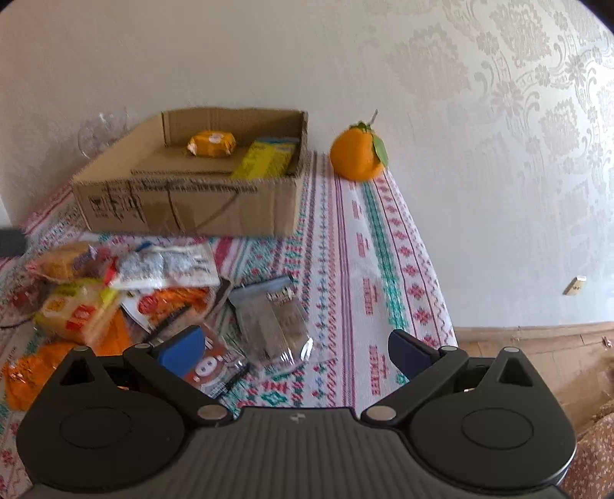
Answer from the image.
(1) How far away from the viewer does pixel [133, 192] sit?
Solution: 23.7 cm
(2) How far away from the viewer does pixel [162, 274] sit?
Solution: 20.9 cm
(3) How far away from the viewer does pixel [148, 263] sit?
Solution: 20.6 cm
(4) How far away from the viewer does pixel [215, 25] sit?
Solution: 32.5 cm
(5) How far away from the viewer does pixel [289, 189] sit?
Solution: 23.7 cm
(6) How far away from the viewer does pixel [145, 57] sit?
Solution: 34.9 cm
